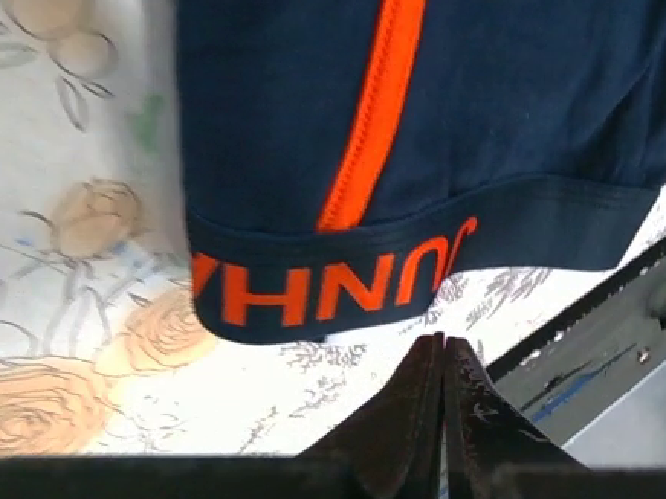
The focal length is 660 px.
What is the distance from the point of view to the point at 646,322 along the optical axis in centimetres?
33.9

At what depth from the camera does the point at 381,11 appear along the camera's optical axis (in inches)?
4.60

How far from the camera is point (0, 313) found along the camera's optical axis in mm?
147

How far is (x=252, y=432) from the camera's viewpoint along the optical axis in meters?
0.21

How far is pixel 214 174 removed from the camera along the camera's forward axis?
0.426 ft

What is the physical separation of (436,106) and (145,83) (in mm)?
59

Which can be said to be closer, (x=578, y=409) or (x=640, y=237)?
(x=640, y=237)

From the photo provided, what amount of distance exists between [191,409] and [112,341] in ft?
0.13

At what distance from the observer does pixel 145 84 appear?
133mm

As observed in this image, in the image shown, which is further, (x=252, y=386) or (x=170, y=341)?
(x=252, y=386)

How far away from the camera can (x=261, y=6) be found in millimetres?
112

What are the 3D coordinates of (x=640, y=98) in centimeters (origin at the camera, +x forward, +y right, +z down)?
(19.5, 9.7, -4.8)

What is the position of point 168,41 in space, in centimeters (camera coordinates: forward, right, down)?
(13.0, -3.0, -3.9)

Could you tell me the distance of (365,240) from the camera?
14.3cm

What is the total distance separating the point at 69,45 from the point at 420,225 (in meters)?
0.08

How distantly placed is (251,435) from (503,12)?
14.7 cm

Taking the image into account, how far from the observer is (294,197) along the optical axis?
13.2 cm

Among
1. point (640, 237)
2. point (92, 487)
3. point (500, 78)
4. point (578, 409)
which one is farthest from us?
point (578, 409)

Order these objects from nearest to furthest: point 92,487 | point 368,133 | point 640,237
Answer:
point 92,487 < point 368,133 < point 640,237

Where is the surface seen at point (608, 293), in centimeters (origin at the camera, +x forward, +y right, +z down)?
(29.9, 13.3, 2.1)

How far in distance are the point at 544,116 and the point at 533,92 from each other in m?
0.01

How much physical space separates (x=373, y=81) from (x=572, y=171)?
0.10m

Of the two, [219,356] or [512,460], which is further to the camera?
[219,356]
